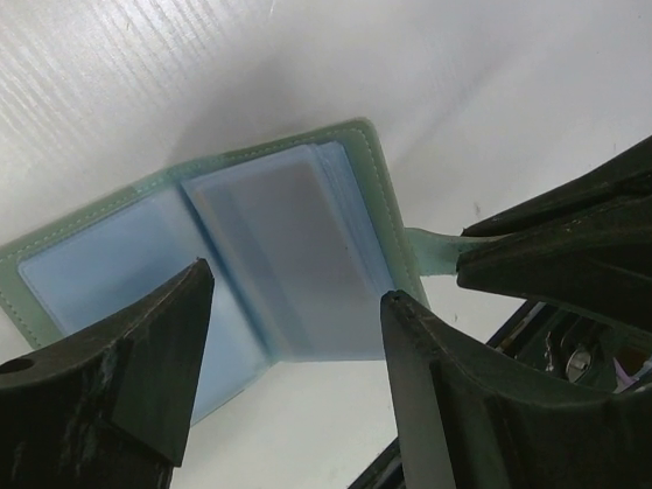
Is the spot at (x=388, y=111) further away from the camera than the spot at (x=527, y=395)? Yes
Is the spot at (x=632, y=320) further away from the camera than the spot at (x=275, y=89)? No
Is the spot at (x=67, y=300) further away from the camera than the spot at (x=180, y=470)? No
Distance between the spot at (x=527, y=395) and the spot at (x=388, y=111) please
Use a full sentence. From the spot at (x=527, y=395) to the spot at (x=388, y=111) it is 18.2 centimetres.
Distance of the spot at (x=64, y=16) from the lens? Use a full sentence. In this image, the depth of the spot at (x=64, y=16) is roughly 15.0 centimetres.
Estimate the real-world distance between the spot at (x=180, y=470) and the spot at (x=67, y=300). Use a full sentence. The actual distance between the spot at (x=180, y=470) and the spot at (x=67, y=300) is close to 9.8 centimetres.
